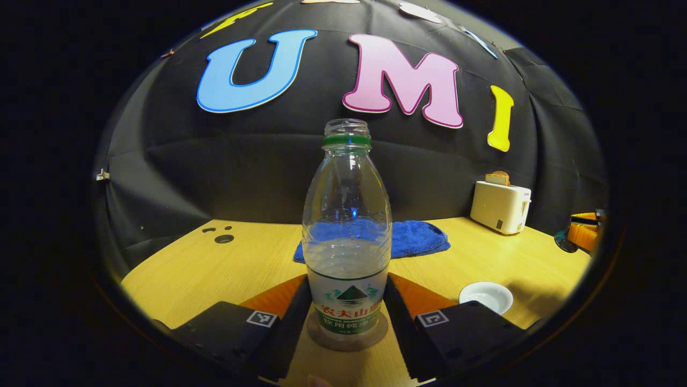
### Is the wooden table @ (214, 273) less than 0.5 meters from the camera?
yes

### What is the distance between the camera and pixel (290, 236)? Give it in metres.
0.403 meters

### Please identify which of pixel (233, 203) and pixel (241, 161) is nearest the camera.
pixel (241, 161)

### How far is pixel (353, 301) from where the picture was taken? Give it in metres.
0.097 meters

### pixel (254, 315) further than 0.05 meters from cam
yes

